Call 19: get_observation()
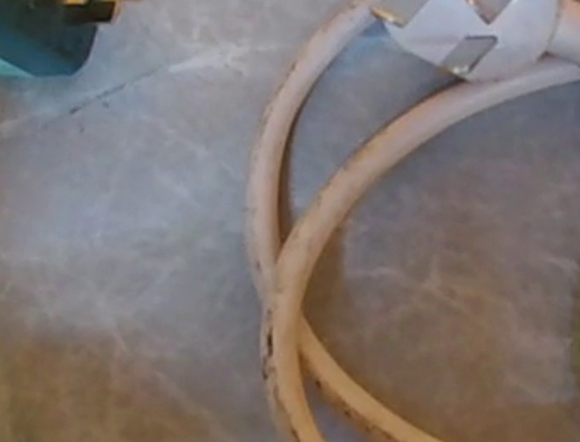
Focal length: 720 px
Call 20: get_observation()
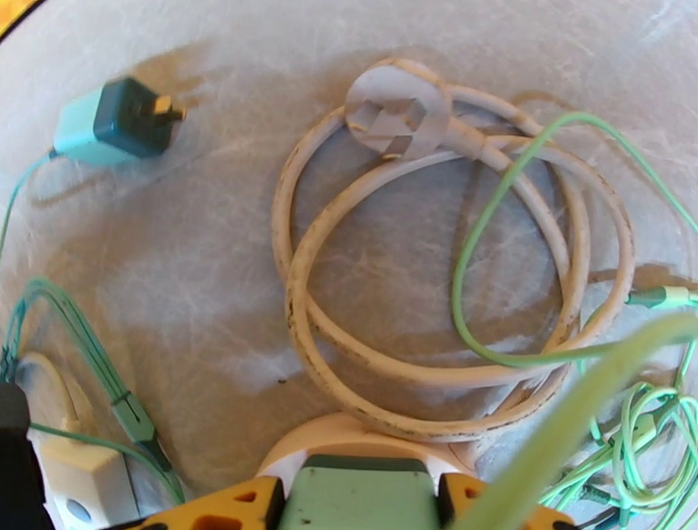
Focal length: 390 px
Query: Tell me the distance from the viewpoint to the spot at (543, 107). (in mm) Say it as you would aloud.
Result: One hundred thirty-five millimetres.
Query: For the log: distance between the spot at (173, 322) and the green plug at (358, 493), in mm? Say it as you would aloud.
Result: One hundred nine millimetres.
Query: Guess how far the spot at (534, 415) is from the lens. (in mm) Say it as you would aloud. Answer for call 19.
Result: One hundred thirty-two millimetres.
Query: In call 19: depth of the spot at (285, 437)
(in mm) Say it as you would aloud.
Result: One hundred thirty-five millimetres.
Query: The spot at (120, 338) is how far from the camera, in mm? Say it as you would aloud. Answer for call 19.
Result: One hundred sixty-two millimetres.
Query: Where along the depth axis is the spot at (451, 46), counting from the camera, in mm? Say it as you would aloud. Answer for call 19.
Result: One hundred twenty-nine millimetres.
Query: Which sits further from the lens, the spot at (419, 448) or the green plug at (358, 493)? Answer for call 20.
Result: The spot at (419, 448).
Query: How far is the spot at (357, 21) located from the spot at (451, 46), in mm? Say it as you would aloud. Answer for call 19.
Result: Twenty-seven millimetres.
